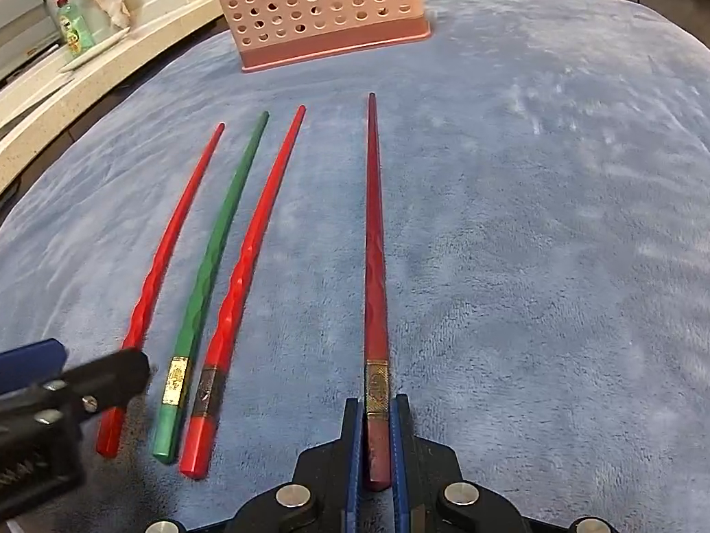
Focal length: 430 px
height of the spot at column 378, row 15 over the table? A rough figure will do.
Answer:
Around 3 cm
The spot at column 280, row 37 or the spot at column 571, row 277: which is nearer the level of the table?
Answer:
The spot at column 571, row 277
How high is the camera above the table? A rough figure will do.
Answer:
Around 12 cm
